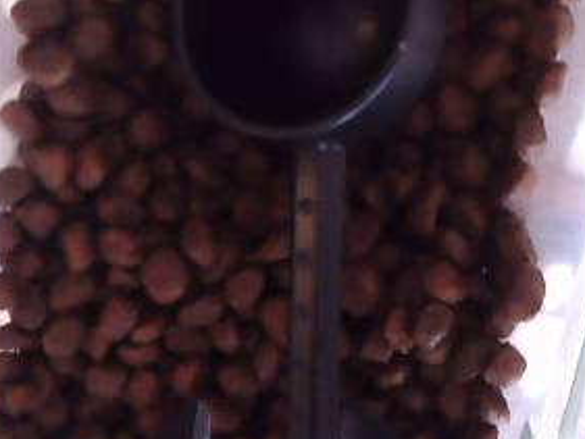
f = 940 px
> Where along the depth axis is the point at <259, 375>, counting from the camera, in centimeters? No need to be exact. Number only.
19
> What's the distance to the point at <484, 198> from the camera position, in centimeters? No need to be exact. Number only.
18
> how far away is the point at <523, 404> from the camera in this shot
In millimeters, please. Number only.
221
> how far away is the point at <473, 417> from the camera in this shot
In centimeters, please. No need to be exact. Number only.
18
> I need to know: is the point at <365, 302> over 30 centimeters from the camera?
no
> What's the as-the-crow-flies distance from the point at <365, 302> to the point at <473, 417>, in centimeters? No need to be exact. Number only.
3
